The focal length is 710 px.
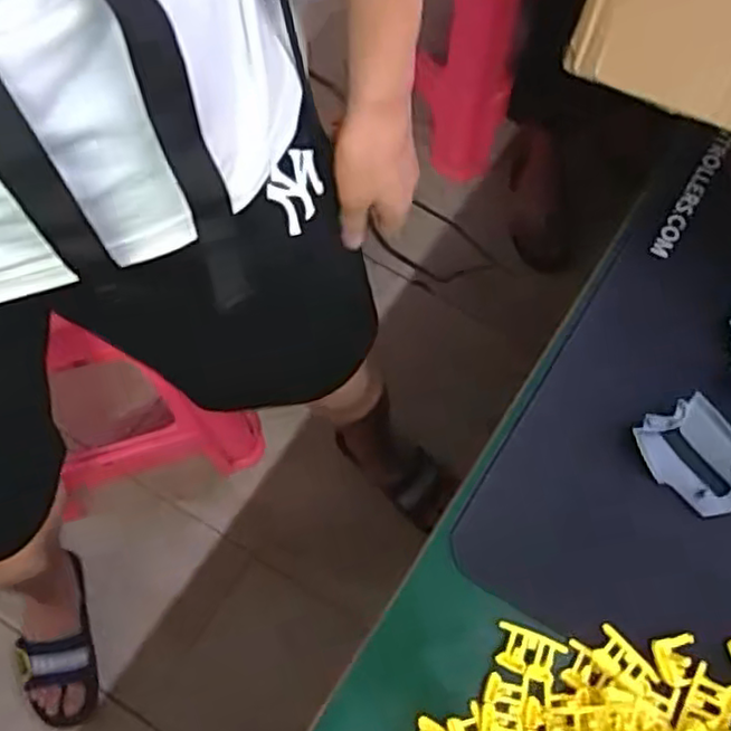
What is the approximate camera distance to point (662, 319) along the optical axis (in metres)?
0.53

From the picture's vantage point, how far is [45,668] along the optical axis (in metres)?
1.07

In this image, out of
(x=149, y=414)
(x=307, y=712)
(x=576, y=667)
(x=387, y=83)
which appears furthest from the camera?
(x=149, y=414)

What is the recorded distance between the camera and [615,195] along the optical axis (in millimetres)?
1312

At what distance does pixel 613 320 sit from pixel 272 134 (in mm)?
277

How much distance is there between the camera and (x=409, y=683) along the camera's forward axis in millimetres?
416

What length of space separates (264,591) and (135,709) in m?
0.28

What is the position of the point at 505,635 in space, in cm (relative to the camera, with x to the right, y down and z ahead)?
(8.7, 16.8, 42.4)

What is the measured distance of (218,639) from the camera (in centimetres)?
104.7

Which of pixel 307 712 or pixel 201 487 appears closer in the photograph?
pixel 307 712

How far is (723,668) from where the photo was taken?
1.347 ft

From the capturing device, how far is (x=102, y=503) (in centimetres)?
120.3

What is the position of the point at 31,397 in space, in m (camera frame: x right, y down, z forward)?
(-0.307, 0.032, 0.670)

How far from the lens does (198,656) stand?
3.382ft

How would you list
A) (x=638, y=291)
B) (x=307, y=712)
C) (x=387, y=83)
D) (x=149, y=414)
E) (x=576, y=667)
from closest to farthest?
(x=576, y=667)
(x=387, y=83)
(x=638, y=291)
(x=307, y=712)
(x=149, y=414)

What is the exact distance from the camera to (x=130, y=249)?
43.1 centimetres

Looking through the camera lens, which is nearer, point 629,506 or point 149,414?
point 629,506

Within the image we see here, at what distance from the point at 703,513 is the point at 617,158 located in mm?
1008

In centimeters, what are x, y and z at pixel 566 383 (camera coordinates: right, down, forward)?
(14.6, 1.5, 51.2)

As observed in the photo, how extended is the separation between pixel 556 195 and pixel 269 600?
932 mm

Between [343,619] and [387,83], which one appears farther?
[343,619]

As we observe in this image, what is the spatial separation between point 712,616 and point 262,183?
0.40 metres

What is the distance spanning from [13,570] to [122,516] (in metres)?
0.55
